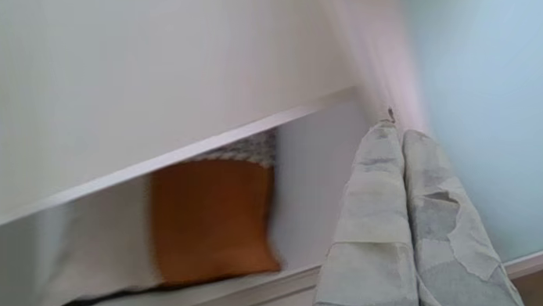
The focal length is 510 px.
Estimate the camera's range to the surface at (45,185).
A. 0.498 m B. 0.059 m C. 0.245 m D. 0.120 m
A

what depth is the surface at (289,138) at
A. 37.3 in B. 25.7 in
A

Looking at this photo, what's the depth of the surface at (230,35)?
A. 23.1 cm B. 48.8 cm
B

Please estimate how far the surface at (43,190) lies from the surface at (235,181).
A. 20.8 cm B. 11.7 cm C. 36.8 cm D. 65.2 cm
C

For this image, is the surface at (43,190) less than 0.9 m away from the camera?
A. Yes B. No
A

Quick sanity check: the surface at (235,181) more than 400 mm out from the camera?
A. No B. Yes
B

